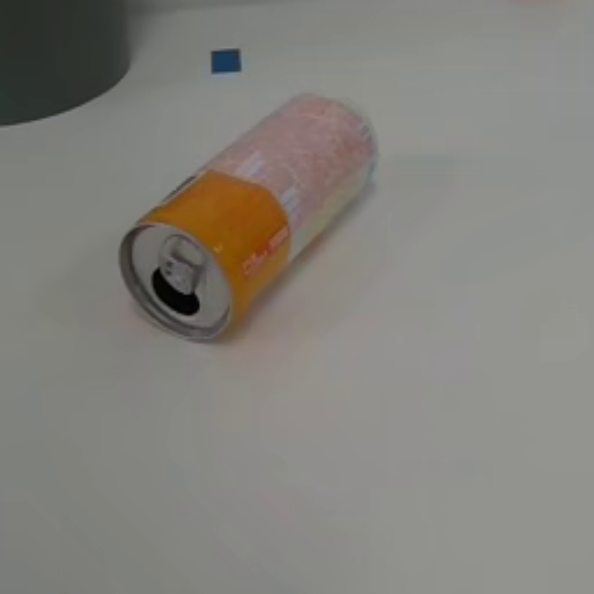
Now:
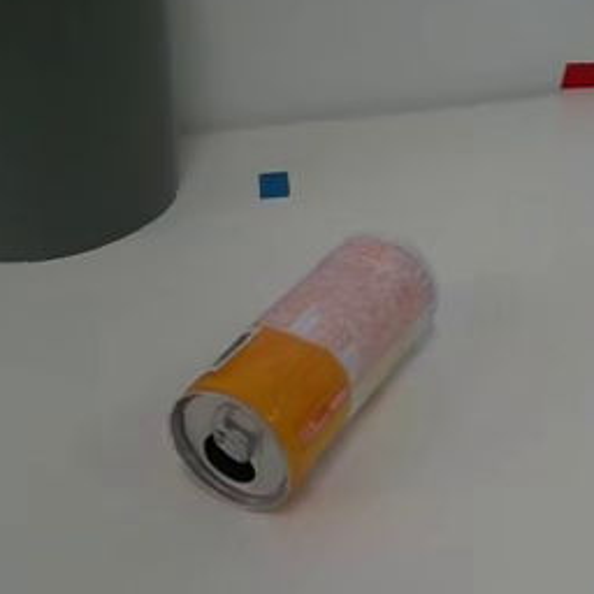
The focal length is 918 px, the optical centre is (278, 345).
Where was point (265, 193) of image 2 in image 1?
[217, 69]
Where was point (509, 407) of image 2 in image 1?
[442, 255]
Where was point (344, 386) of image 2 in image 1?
[284, 225]
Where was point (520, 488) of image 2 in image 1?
[449, 323]
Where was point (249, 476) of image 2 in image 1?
[194, 308]
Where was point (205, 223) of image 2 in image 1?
[157, 95]
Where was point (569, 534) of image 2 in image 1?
[491, 361]
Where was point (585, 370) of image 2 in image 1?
[516, 224]
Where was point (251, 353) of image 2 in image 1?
[197, 191]
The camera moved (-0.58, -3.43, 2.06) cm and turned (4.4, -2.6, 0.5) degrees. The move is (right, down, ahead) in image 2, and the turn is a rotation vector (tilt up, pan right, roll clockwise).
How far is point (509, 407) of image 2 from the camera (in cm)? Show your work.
In image 1: (442, 255)
Lens distortion: small
Corrected for the turn = (442, 255) rotated by (-4.4, 2.6, -0.5) degrees = (484, 324)
Parallax in y = 324 − 407 = -83 px
Pixels from centre = 324 − 345 = -21 px
Depth = (focal length × move down − pixels from centre × move ahead) / parallax = (918 × (-3.43) − (-21) × 2.06) / (-83) = (-3148.74 − (-43.26)) / (-83) = -3105.48 / (-83) = 37.4 cm
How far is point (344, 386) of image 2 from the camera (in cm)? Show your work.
In image 1: (284, 225)
Lens distortion: small
Corrected for the turn = (284, 225) rotated by (-4.4, 2.6, -0.5) degrees = (325, 296)
Parallax in y = 296 − 386 = -90 px
Pixels from centre = 296 − 345 = -49 px
Depth = (focal length × move down − pixels from centre × move ahead) / parallax = (918 × (-3.43) − (-49) × 2.06) / (-90) = (-3148.74 − (-100.94)) / (-90) = -3047.8 / (-90) = 33.9 cm
